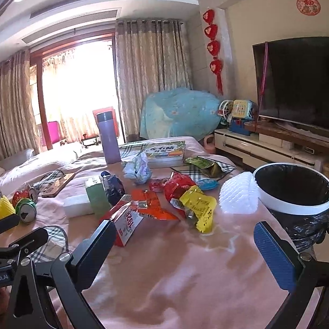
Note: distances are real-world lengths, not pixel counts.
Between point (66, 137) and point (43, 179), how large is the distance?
331.6 centimetres

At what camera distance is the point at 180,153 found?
528 millimetres

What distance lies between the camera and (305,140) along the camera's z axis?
0.78 m

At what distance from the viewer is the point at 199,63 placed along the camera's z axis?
7.087 feet

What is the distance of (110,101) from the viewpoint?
3183mm

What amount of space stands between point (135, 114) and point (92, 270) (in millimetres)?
2550

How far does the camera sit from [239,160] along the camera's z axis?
1.48 metres

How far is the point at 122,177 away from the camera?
1.578 ft

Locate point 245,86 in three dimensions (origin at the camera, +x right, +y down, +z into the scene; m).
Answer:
(0.864, -0.882, 1.534)

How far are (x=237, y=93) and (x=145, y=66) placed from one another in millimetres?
1436

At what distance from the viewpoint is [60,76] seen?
262.7cm

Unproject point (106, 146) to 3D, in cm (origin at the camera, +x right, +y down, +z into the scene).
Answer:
(-21.9, -6.8, 59.6)

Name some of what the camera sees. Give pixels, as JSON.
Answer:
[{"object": "trash bin", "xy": [294, 204]}, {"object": "white foam net", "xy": [239, 192]}]

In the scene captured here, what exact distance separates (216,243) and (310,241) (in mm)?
215

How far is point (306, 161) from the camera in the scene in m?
0.78

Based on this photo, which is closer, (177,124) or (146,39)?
(177,124)

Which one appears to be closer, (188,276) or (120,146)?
(188,276)

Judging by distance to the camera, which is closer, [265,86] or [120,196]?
[120,196]
